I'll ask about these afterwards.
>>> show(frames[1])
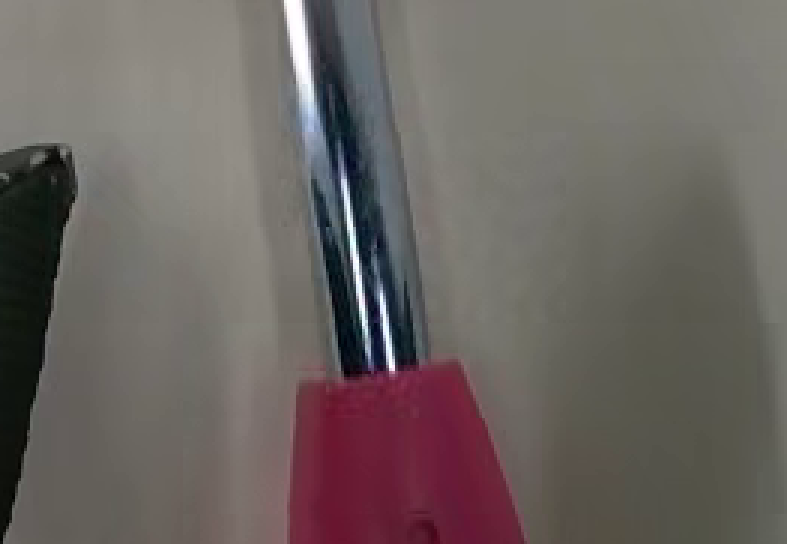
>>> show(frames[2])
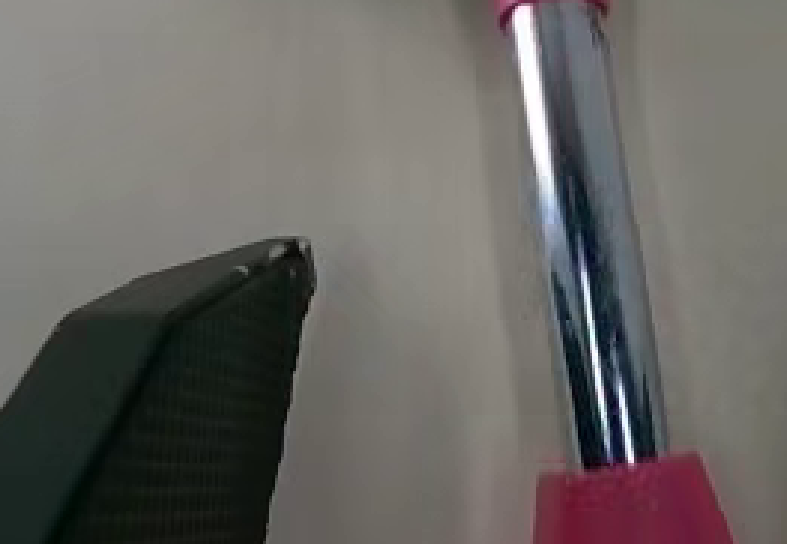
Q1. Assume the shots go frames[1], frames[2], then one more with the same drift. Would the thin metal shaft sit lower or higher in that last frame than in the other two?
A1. Lower.

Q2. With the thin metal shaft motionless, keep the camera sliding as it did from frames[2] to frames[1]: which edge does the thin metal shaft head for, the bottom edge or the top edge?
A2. The top edge.

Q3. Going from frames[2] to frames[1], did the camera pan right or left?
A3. Right.

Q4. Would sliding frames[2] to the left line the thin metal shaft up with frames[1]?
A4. Yes.

